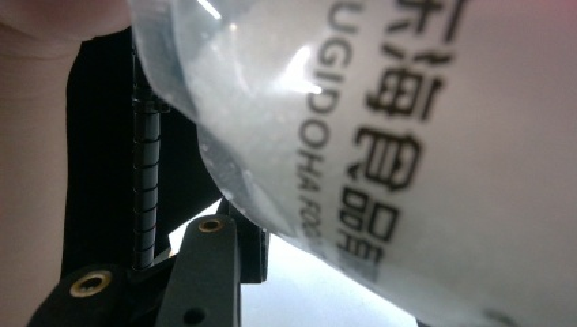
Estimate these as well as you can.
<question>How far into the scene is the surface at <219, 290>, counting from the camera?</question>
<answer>6.1 cm</answer>
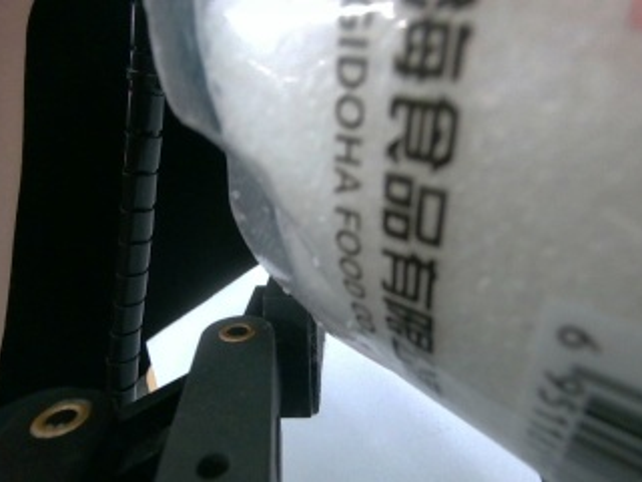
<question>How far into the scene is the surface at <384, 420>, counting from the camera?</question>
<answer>23.8 cm</answer>
